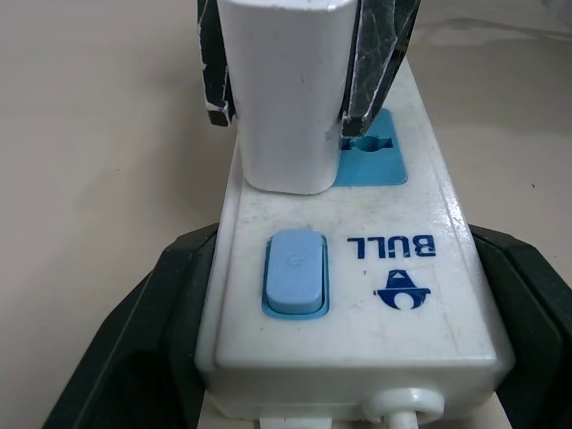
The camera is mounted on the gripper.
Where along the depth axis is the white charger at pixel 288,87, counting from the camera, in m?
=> About 0.073 m
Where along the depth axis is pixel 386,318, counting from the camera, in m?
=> About 0.073 m
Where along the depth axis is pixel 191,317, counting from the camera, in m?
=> About 0.072 m
